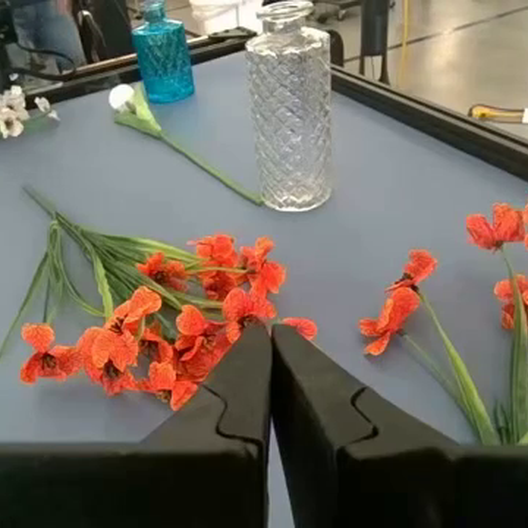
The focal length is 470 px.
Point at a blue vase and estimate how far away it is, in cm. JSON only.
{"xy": [159, 41], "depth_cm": 54.4}
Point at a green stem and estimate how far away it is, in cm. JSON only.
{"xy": [198, 162], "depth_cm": 41.9}
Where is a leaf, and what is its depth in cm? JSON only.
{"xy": [38, 272], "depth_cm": 32.0}
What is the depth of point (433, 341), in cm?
23.3
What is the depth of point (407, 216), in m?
0.31
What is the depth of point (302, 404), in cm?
7.4
